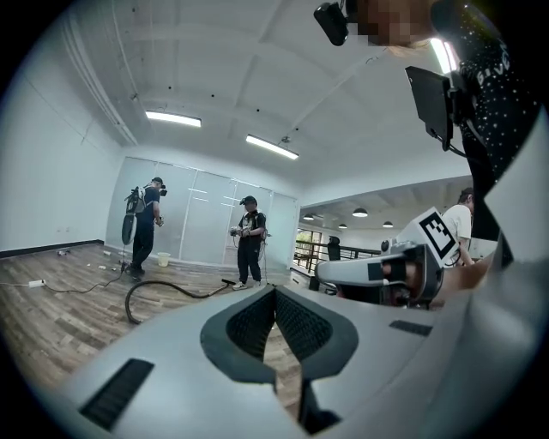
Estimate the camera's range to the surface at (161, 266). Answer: 2.28 m
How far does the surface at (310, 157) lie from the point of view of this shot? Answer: 3.97 m
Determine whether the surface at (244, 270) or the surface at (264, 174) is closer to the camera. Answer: the surface at (244, 270)
